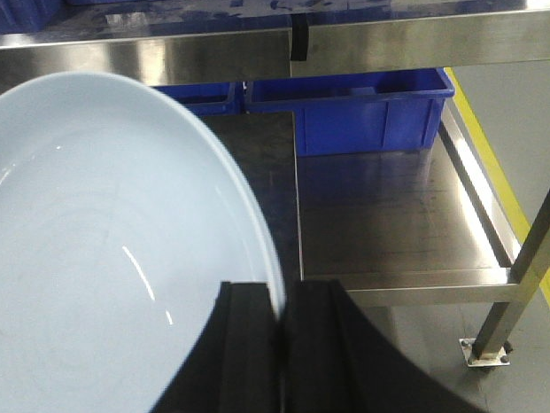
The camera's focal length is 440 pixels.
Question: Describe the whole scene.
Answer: A smooth white dish fills much of the left side, close to the camera, with dark gripper parts at the bottom. Behind it is a metal table or rack with a lower shelf, and there are blue bins on that shelf. A grey floor with a yellow line can be seen on the right.

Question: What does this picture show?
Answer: It shows a white dish close to the camera in front of a metal rack that has blue bins on its lower shelf.

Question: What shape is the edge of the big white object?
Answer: Its edge is curved and rounded.

Question: Distance of the plate @ (100, 244) from the lens?
Answer: 7.8 inches

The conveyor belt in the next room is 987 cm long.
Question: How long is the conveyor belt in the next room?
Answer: The conveyor belt in the next room is 987 cm long.

